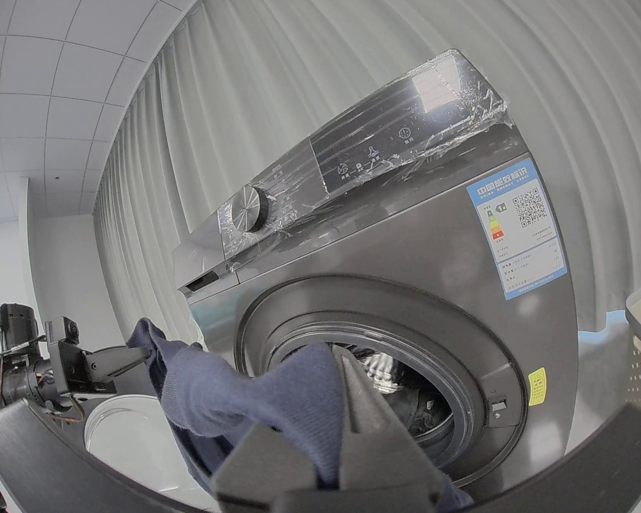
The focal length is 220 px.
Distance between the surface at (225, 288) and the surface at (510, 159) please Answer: 0.401 m
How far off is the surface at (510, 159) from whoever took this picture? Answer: 0.140 m
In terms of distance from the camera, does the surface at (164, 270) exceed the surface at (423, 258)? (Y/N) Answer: Y
